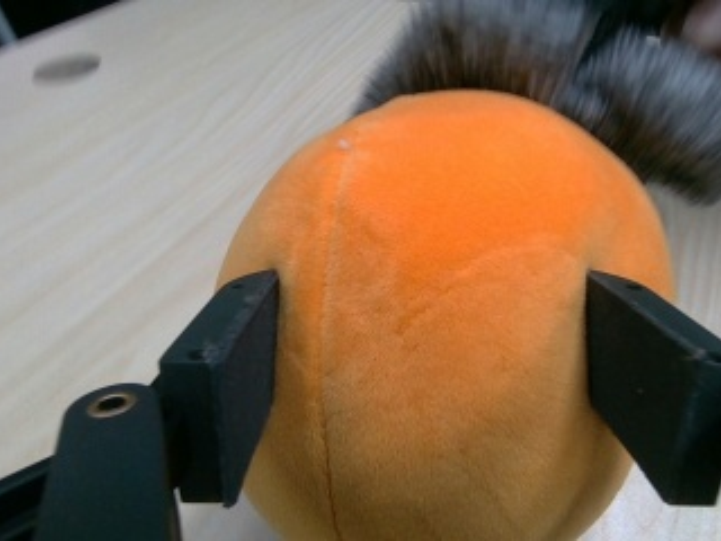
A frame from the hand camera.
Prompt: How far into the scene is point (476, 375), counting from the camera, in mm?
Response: 82 millimetres.

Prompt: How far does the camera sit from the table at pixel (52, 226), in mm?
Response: 261 millimetres.

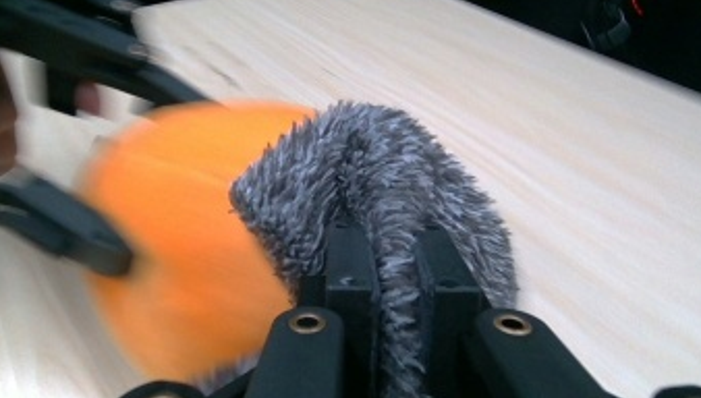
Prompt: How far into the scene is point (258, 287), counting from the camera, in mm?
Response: 117 millimetres.

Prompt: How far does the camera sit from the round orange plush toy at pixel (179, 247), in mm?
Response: 121 millimetres.

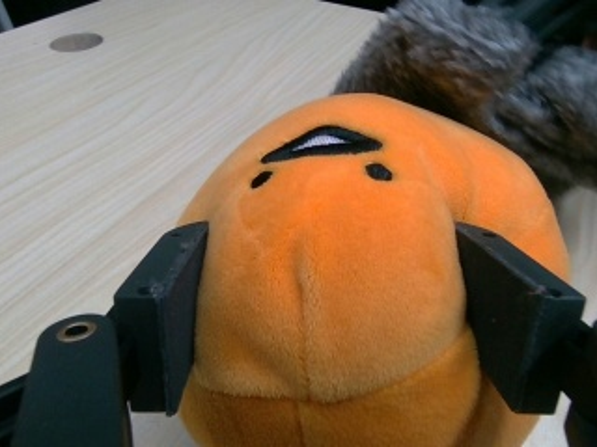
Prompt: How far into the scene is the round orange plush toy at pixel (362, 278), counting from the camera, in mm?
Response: 75 millimetres.

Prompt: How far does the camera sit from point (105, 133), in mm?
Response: 281 millimetres.

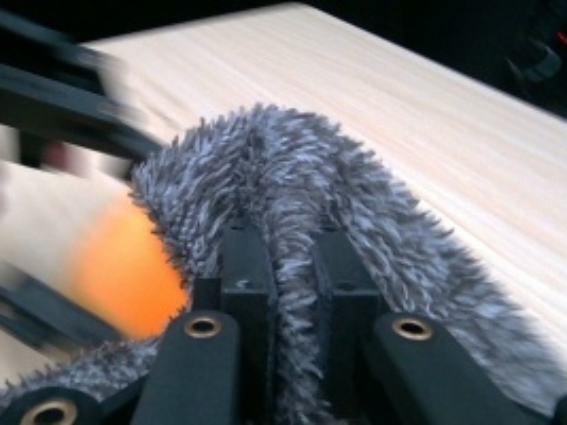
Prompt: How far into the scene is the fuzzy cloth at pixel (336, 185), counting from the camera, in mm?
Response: 122 millimetres.

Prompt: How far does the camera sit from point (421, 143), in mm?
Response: 422 millimetres.

